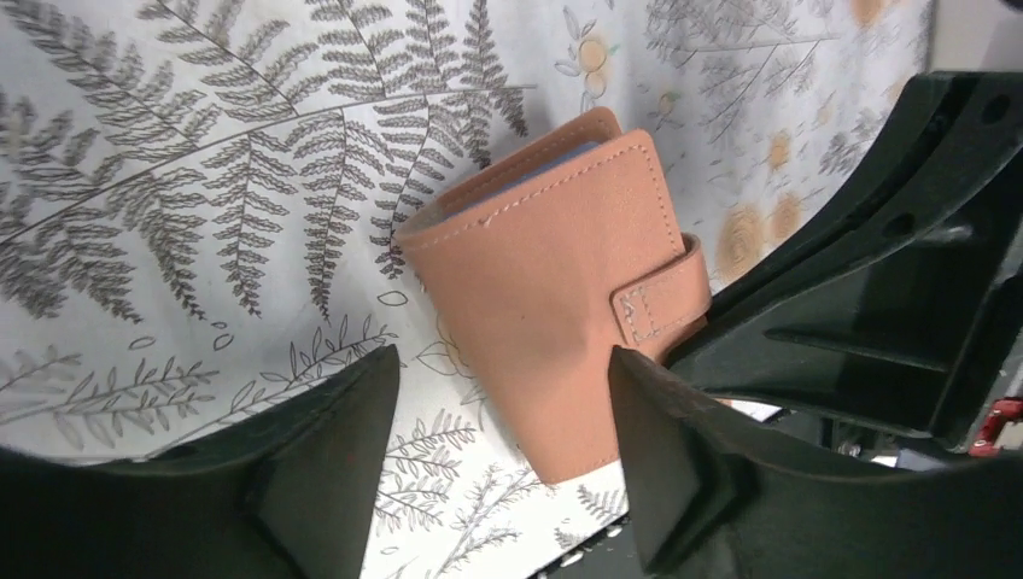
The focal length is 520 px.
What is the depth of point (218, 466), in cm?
6.3
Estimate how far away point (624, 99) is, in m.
0.194
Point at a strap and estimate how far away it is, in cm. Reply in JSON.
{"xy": [658, 296], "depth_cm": 16.0}
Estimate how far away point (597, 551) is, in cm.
23.2
